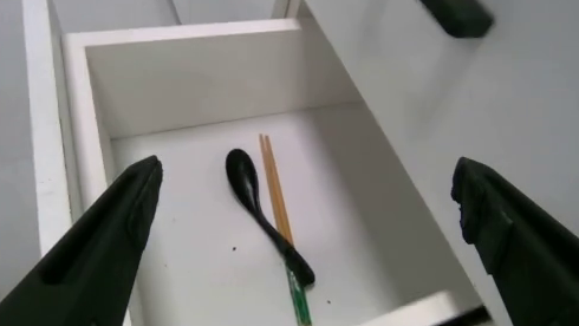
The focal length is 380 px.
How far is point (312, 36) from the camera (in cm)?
41.3
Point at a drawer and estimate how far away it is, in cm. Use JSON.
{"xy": [173, 93], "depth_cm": 41.4}
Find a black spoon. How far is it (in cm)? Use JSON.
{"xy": [241, 170], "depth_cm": 43.3}
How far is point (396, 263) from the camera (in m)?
0.425
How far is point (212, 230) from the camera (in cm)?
41.3
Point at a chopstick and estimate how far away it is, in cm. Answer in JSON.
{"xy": [270, 164], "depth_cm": 46.5}
